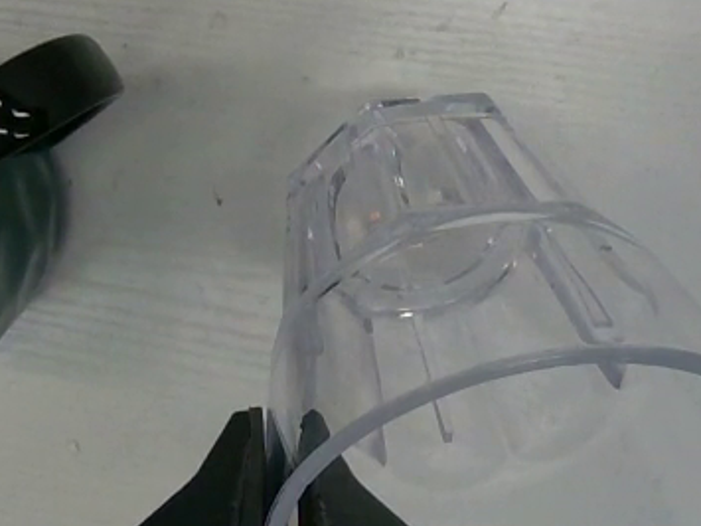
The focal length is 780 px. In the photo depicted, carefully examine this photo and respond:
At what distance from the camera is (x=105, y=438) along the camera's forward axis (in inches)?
9.50

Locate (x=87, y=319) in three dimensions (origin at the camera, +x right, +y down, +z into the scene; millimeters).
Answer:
(-80, 17, 230)

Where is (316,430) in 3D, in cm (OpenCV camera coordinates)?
(-0.5, 2.5, 11.7)

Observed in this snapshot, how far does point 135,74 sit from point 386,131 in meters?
0.07

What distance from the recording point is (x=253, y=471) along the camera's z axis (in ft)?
0.34

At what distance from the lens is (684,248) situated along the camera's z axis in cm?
23.5

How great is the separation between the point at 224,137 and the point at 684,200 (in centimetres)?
13.3

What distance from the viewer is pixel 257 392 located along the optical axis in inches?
9.44

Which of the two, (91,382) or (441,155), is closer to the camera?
(441,155)

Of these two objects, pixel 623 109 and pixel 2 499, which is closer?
pixel 623 109

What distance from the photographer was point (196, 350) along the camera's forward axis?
0.23 metres

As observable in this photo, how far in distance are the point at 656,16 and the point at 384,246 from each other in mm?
98

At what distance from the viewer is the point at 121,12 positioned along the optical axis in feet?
0.68

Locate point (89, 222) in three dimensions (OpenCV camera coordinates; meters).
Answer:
(-0.076, -0.012, 0.221)

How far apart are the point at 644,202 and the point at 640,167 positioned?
0.01 metres

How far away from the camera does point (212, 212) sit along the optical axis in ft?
0.73

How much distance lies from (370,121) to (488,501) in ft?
0.41

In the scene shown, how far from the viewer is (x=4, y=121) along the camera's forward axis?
0.470 ft

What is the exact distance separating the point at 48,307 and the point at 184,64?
0.273ft

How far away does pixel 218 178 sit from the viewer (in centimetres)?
22.0
